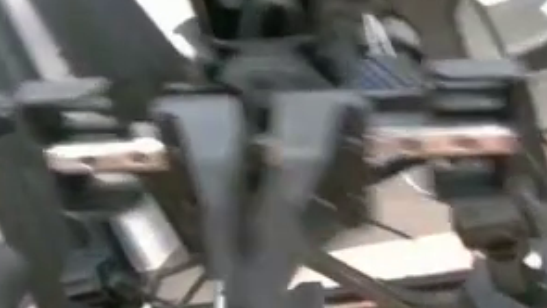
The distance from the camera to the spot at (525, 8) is 1252 millimeters.
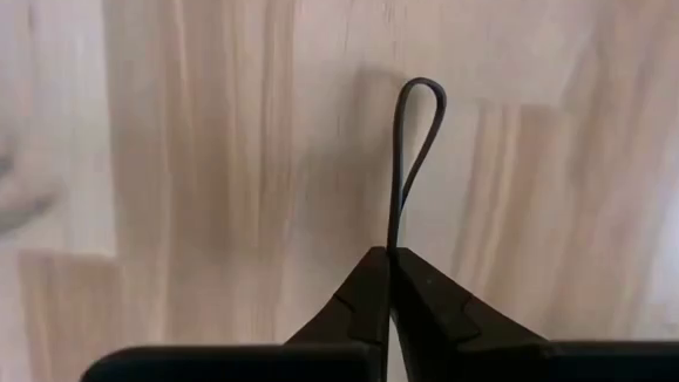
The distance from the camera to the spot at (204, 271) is 126 millimeters.
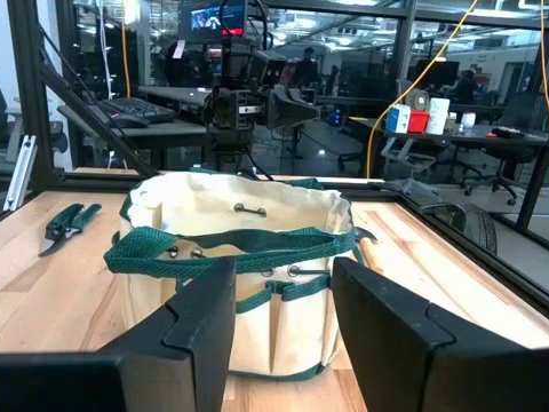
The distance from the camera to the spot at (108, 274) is 448 millimeters.
